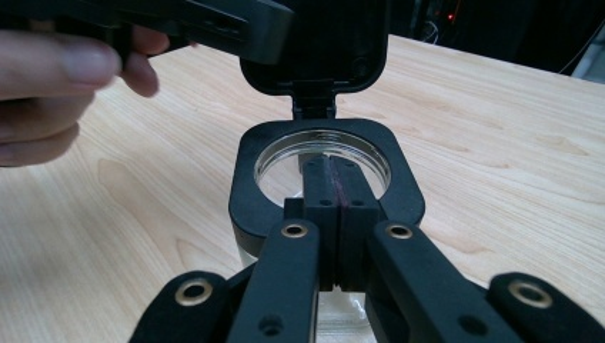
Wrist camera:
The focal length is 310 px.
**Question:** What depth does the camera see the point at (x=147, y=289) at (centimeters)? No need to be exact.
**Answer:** 18 centimeters

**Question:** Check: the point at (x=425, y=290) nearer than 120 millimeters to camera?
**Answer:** yep

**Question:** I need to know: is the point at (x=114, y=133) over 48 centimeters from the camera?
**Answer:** nope

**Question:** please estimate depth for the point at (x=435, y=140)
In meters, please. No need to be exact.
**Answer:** 0.28 meters

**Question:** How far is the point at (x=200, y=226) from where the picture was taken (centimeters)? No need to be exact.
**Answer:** 21 centimeters

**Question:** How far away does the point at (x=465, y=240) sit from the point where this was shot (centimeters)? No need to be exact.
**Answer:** 20 centimeters

